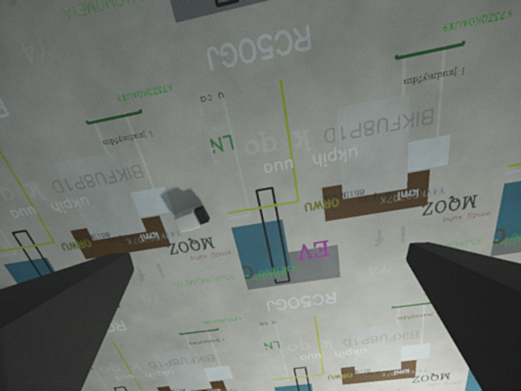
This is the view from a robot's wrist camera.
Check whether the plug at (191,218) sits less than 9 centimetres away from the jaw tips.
No
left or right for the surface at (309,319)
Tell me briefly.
It's right for the surface at (309,319).
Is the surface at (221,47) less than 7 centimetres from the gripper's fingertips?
No
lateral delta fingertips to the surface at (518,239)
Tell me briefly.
Should be 22.8 centimetres to the right.
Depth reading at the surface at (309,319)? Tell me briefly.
Close to 25.6 centimetres.
